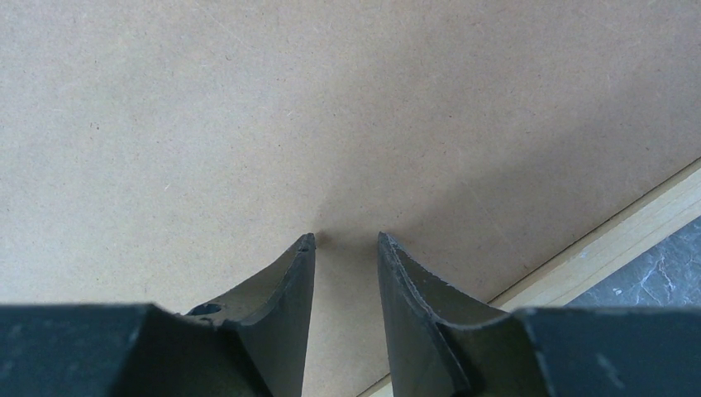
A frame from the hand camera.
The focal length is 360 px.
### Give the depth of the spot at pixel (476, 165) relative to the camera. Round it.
0.14 m

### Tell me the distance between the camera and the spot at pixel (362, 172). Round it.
0.15 m

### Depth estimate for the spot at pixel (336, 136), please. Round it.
0.15 m

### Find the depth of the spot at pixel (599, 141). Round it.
0.14 m

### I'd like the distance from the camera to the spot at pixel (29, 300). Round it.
0.17 m

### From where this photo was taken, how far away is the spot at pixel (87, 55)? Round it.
0.15 m

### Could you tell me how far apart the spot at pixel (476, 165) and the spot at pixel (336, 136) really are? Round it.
0.06 m

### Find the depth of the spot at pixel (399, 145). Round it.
0.14 m

